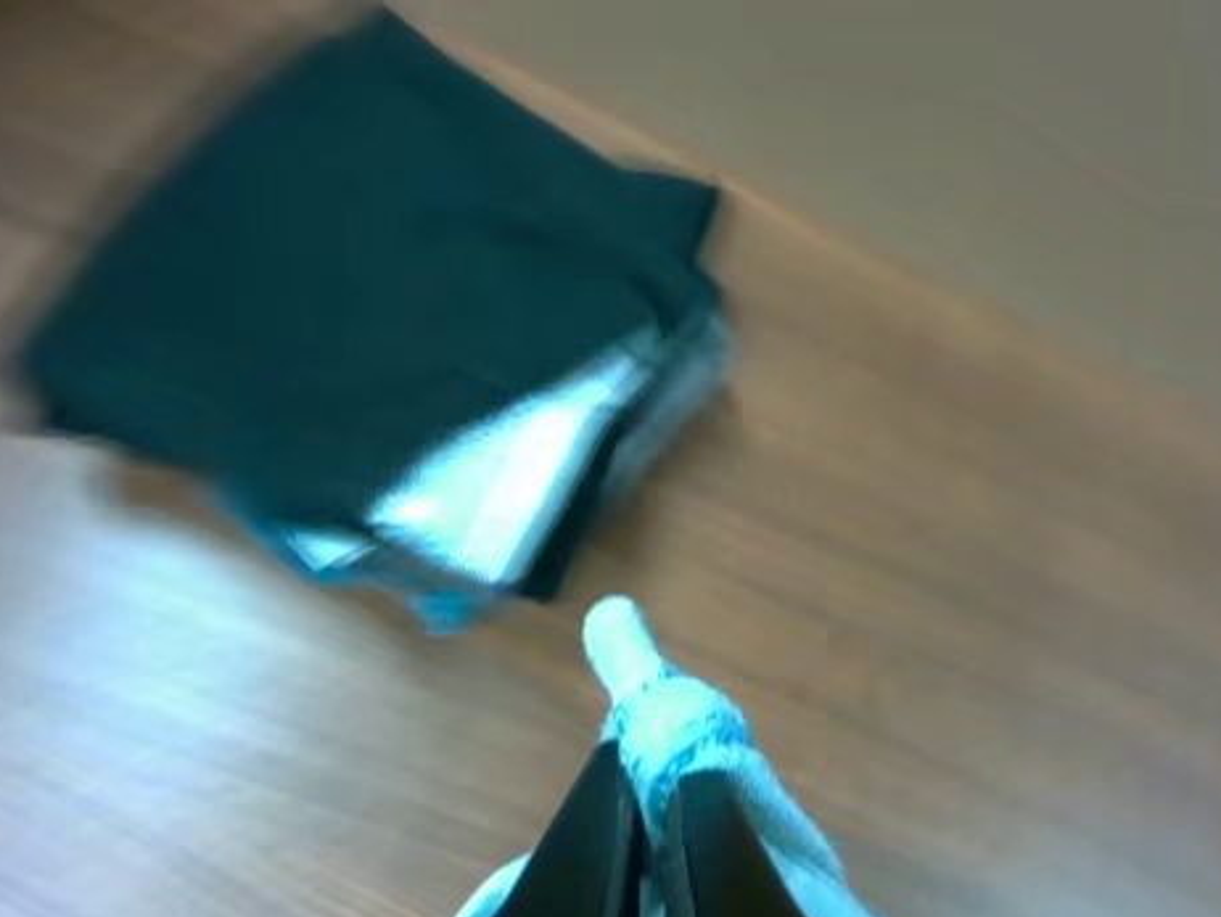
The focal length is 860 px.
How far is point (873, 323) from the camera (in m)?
0.583
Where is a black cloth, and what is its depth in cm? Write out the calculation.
Pixel: (384, 255)
Edges: (86, 436), (571, 140)
Apparent size = sqrt((571 - 86)^2 + (436 - 140)^2) = 568 px
True size: about 26.7 cm
Distance from the camera = focal length * true size / apparent size = 860 * 26.7 / 568 = 40.4 cm
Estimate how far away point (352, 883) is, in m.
0.396
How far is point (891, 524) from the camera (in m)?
0.532
